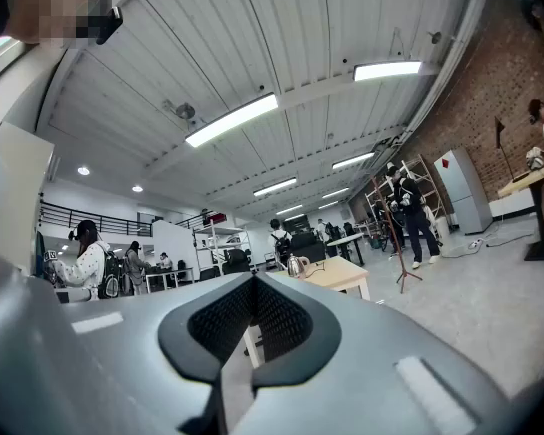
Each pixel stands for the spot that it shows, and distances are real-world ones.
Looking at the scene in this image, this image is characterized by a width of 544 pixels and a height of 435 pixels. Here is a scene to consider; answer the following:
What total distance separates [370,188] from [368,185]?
4.08 inches

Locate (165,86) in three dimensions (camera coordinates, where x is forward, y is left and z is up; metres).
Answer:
(0.750, 0.804, 1.003)

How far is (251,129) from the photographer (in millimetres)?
1536

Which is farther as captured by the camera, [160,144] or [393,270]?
[393,270]

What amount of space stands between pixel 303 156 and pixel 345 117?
2.991 feet

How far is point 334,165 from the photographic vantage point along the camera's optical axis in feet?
8.30

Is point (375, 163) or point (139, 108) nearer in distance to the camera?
point (139, 108)

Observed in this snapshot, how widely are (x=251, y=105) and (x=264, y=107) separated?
0.361 ft

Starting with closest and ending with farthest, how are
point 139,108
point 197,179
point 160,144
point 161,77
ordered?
1. point 161,77
2. point 139,108
3. point 160,144
4. point 197,179

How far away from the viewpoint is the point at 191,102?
982 mm

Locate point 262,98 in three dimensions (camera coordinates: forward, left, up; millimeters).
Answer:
(930, 55, 879)

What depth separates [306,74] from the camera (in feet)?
3.33

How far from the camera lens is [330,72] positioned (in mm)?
1023

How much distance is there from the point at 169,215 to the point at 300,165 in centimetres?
512.2

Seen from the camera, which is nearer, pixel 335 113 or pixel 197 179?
pixel 335 113

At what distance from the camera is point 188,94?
2.949 ft

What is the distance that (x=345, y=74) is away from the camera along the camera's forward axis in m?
1.04

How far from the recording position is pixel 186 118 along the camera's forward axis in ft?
2.83

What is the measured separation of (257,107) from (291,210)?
11.299 feet

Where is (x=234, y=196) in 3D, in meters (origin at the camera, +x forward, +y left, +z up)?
(3.178, 0.808, 0.451)

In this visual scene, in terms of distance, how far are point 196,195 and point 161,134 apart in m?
1.56

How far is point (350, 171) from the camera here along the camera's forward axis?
11.779 feet

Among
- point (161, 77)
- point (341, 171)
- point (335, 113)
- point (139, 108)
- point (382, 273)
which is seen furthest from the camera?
point (341, 171)
